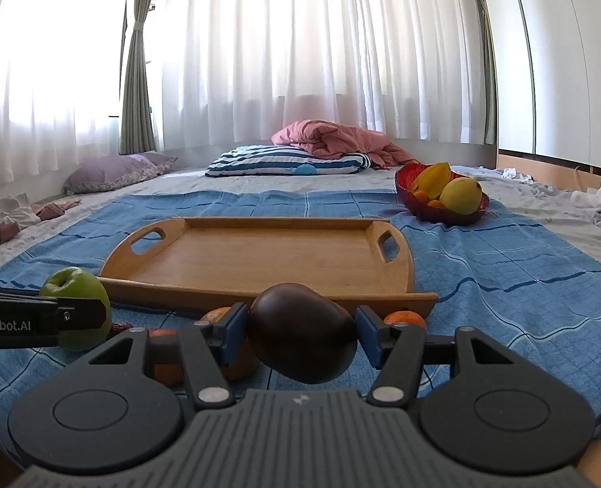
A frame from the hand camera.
**Question:** what is distance of pixel (247,97) to the camera
**Answer:** 160.3 cm

**Question:** Quick one: depth of pixel (319,356)?
**Answer:** 11.9 cm

**Question:** closest to cam between pixel (335,263) and pixel (197,27)?
**Answer:** Pixel (335,263)

**Question:** Please report the distance between the lens and pixel (186,254).
**Answer:** 38.7 cm

**Question:** How far is pixel (247,97) to pixel (197,27)?
**Answer:** 60.8 cm

